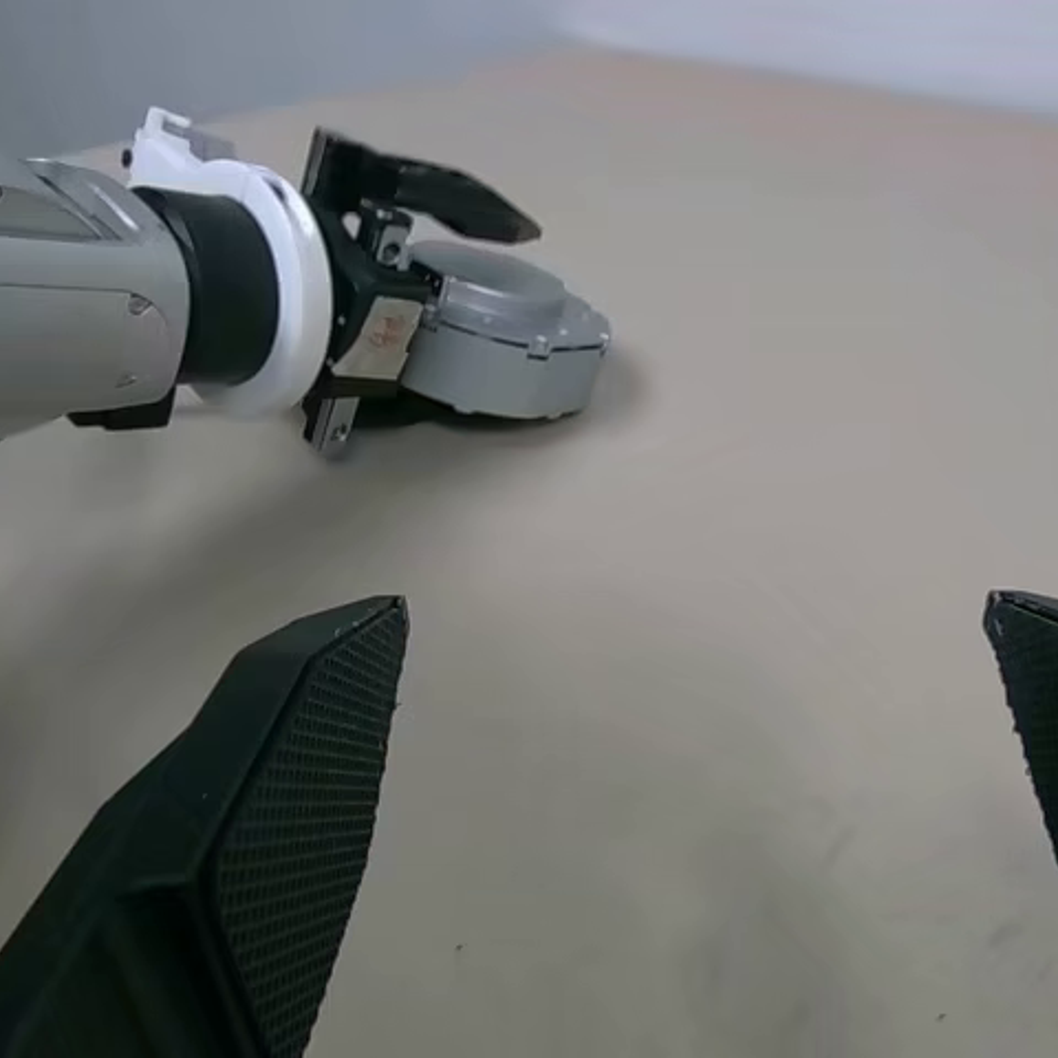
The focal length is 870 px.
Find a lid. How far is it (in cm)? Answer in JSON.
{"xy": [503, 338], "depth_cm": 26.0}
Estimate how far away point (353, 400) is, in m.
0.26
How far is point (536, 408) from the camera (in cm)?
27.3
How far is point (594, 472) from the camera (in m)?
0.27
